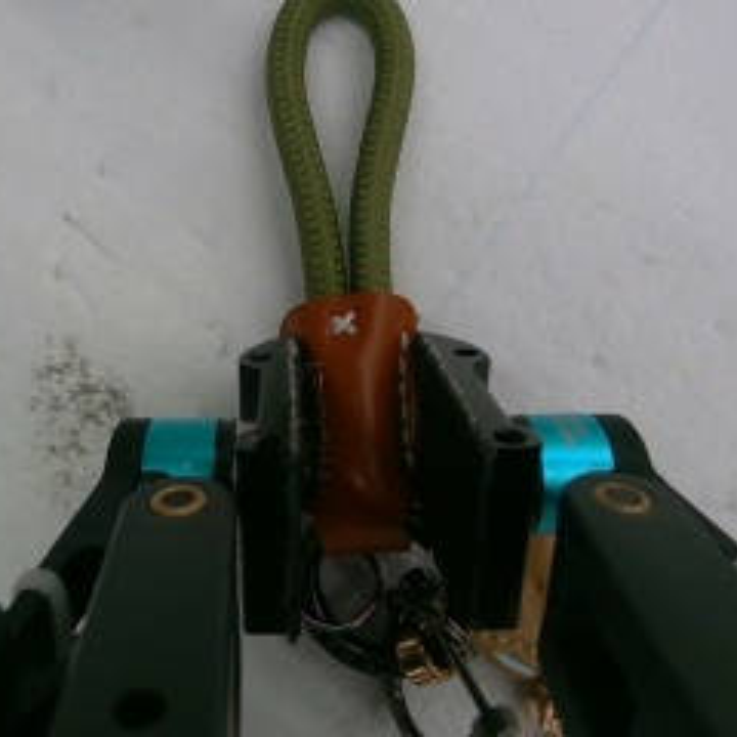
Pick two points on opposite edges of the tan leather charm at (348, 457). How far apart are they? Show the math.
True size ≈ 3.3 cm
Opposite edges: (348, 296), (348, 551)
Apparent size = 551 − 296 = 255 px
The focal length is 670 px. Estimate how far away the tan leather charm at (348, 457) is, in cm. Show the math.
Depth = focal length × true size ÷ apparent size = 670 × 3.3 ÷ 255 = 8.7 cm
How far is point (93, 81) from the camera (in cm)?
12.7
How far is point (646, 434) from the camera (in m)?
0.11
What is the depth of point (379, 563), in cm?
9.5
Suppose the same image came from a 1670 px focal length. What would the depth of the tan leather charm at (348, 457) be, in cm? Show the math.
Depth = focal length × true size ÷ apparent size = 1670 × 3.3 ÷ 255 = 21.6 cm
